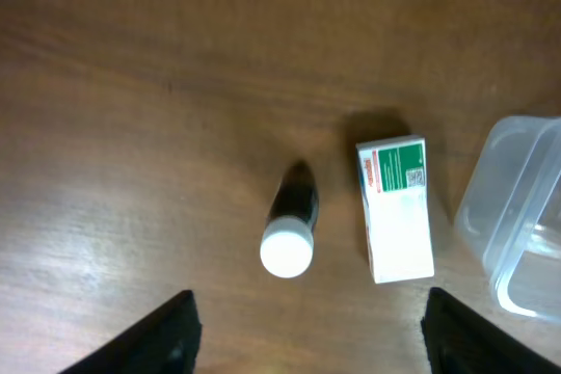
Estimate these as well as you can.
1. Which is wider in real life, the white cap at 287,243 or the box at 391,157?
the box
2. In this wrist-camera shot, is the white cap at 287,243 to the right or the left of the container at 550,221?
left
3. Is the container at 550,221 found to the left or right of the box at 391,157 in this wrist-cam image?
right
